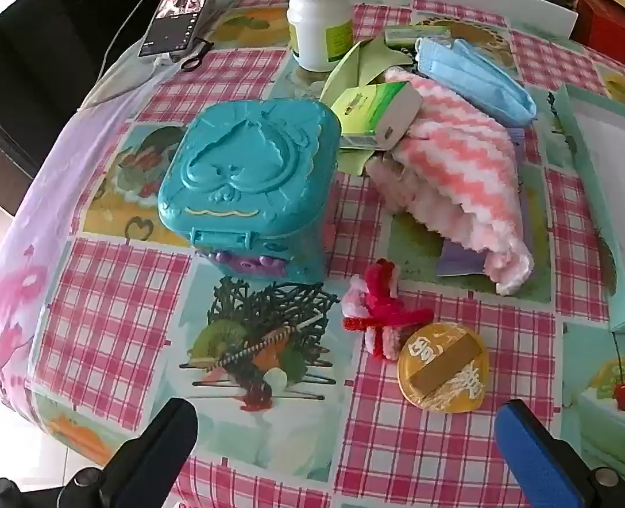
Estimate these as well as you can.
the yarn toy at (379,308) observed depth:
19.5 cm.
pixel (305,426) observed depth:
19.0 cm.
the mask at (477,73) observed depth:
21.0 cm.
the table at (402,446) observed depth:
17.6 cm.
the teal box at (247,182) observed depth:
16.2 cm.
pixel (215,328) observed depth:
22.4 cm.
